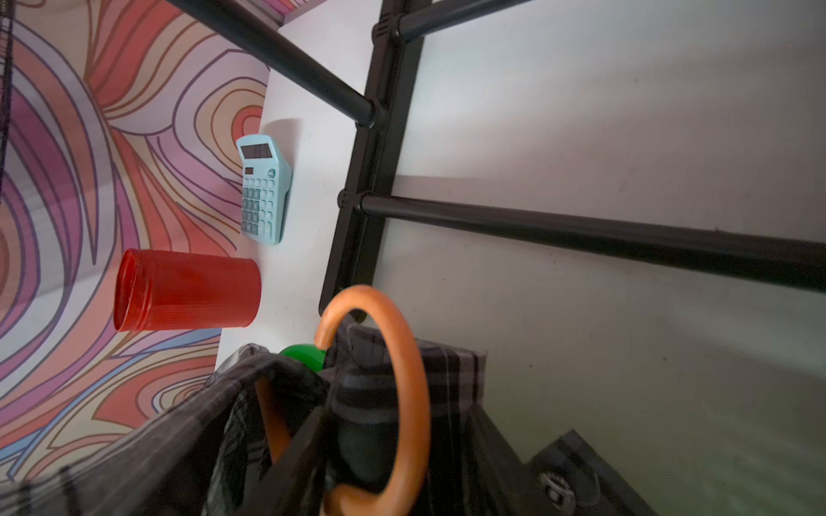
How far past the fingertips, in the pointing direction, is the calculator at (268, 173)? Approximately 36.2 cm.
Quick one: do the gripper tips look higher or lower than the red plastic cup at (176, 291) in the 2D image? Lower.
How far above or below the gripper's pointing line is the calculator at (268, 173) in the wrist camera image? 0.4 cm up.
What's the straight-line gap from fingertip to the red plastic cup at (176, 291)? Approximately 40.1 cm.
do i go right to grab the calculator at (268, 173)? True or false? False.
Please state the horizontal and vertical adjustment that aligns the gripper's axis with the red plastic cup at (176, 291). 29.3 cm left and 11.4 cm down.
